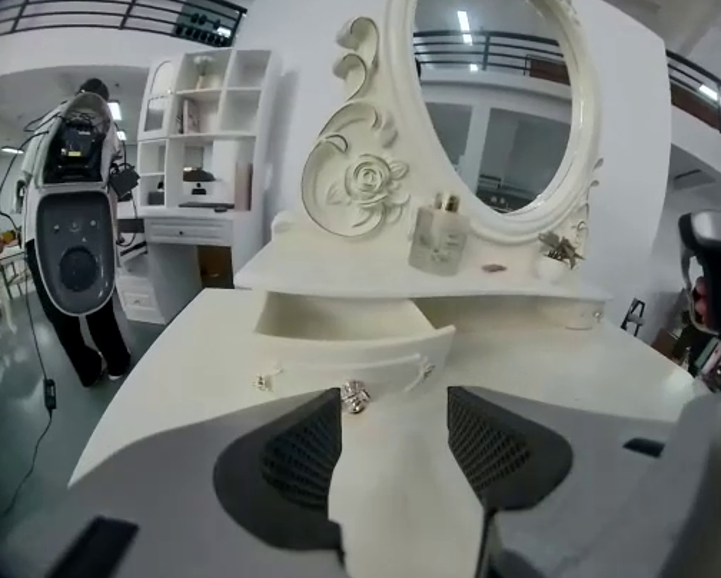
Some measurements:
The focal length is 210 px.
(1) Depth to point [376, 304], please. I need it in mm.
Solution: about 207 mm
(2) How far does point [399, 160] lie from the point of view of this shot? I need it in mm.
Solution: about 266 mm
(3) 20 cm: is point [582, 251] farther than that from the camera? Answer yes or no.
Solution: yes
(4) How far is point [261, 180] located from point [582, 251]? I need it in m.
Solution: about 1.801 m
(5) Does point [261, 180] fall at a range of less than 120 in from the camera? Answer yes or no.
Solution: yes
